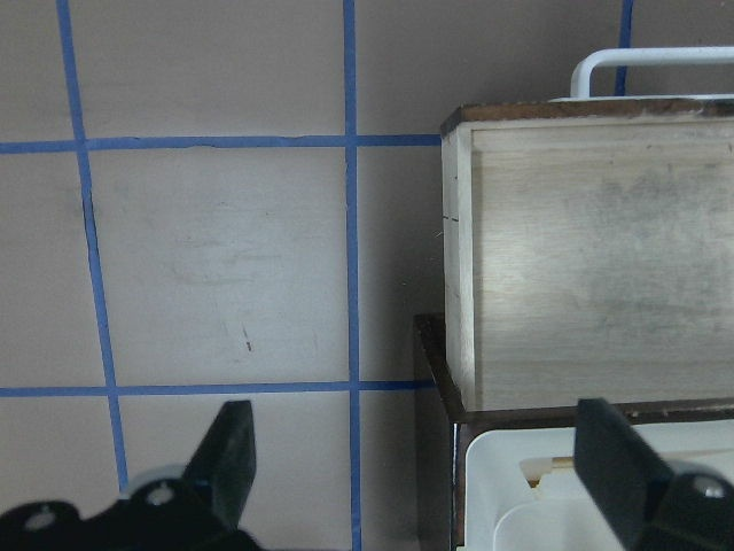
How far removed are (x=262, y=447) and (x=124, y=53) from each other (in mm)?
378

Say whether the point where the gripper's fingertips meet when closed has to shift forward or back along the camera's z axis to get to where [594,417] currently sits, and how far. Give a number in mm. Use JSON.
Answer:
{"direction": "back", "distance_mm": 29}

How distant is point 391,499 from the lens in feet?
1.790

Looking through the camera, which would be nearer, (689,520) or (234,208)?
(689,520)

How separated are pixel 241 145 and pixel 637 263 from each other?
33.0 centimetres

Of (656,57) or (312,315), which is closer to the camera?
(656,57)

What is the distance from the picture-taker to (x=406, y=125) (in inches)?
18.38

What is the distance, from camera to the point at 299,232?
0.484m

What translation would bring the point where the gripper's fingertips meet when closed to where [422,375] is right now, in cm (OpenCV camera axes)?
(2.7, 4.7, 29.0)

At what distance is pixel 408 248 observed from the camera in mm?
491

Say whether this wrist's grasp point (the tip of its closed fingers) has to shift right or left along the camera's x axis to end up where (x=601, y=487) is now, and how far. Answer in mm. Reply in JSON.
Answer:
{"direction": "right", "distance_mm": 42}

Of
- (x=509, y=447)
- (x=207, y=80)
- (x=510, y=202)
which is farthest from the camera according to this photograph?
(x=207, y=80)

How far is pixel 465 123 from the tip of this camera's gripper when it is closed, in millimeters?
205

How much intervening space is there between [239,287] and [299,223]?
0.271ft

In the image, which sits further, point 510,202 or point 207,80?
point 207,80

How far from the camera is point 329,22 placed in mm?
447

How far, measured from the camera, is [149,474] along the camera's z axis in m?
0.526

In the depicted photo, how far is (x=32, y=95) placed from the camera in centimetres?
45.3

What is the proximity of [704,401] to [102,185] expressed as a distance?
0.487 metres

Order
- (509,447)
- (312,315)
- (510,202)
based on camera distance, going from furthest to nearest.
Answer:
(312,315)
(510,202)
(509,447)

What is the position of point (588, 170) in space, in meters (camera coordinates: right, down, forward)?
(0.145, -0.071, 0.367)

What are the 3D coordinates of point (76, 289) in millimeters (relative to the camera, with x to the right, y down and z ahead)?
(-275, 15, 490)

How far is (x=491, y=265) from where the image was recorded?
373 millimetres

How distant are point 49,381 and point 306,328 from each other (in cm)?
25.0

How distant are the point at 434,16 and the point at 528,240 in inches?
8.44

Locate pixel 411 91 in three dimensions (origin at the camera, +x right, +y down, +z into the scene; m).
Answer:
(0.030, -0.157, 0.461)

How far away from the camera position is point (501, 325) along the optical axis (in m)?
0.379
